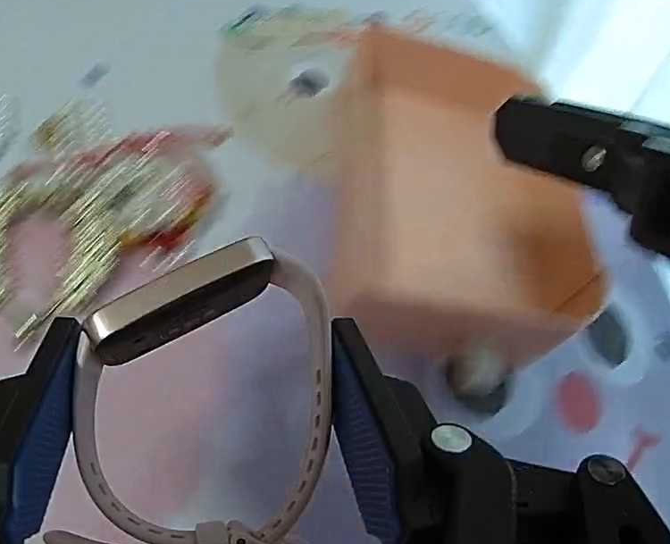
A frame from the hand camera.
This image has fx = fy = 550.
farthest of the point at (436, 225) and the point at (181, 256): the point at (436, 225)
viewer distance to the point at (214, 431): 207 mm
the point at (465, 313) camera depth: 217 mm
